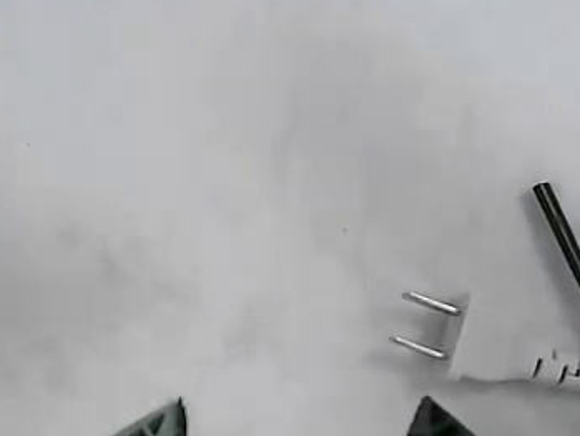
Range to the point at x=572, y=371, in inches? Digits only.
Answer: 8.2
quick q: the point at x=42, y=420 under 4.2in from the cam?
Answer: Nope
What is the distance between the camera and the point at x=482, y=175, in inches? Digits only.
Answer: 8.8
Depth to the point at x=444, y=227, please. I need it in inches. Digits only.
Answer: 8.7
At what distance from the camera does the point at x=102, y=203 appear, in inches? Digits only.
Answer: 8.7
